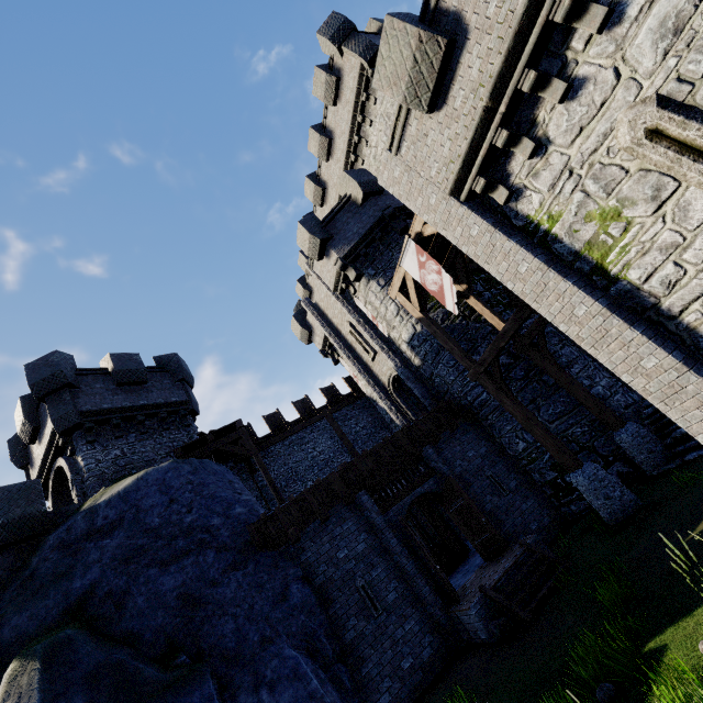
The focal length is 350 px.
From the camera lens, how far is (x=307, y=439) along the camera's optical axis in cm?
1995

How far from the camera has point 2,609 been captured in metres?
8.86

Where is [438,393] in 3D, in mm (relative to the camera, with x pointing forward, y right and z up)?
(15695, 3899, -1888)

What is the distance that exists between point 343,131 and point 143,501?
20301 millimetres

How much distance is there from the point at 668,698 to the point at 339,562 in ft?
25.8

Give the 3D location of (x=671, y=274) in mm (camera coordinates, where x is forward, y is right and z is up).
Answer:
(6242, 5686, 1375)

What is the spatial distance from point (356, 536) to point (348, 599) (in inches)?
62.9

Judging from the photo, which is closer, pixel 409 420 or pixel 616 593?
pixel 616 593

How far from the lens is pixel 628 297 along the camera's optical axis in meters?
6.88

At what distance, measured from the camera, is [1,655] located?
775 centimetres

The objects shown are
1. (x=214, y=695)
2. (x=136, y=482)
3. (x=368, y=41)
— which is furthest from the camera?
(x=368, y=41)

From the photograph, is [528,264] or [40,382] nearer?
[528,264]

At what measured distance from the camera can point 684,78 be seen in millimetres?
5312

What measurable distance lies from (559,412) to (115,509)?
596 inches

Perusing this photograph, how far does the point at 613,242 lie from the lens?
22.2 ft

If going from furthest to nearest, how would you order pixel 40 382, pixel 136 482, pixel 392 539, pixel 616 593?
pixel 40 382, pixel 136 482, pixel 392 539, pixel 616 593

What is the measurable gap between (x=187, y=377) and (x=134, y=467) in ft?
18.7

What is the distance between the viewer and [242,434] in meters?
15.8

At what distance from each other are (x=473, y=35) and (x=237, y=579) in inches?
531

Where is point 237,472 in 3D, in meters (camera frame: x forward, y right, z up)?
(18.11, -5.86, -6.25)

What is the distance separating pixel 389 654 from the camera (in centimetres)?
918

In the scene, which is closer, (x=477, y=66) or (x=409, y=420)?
(x=477, y=66)

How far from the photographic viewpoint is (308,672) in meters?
7.63
